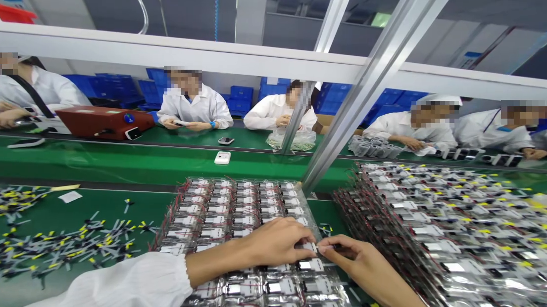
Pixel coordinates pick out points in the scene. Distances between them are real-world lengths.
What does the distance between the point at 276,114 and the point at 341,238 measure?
948mm

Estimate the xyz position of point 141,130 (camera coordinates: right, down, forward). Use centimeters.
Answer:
(-73.6, -17.0, 78.8)

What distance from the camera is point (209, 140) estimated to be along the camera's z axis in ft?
3.197

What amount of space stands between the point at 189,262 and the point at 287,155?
71.0 centimetres

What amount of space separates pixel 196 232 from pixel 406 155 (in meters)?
1.441

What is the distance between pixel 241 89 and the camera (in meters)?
3.479

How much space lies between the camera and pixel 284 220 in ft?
0.893

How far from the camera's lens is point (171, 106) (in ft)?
3.075

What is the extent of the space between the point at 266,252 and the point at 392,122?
1543 millimetres

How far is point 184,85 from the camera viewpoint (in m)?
0.825

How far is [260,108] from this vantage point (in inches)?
39.20

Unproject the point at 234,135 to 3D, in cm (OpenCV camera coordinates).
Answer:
(-26.5, -16.3, 103.2)

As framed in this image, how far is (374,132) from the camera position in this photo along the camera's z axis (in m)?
1.349

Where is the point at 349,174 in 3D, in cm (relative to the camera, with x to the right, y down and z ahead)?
(22.6, 8.2, 49.7)

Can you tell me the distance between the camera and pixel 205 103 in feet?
3.157

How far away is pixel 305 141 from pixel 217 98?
63.9 cm

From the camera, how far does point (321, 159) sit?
0.414 meters

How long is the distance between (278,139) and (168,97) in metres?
0.763
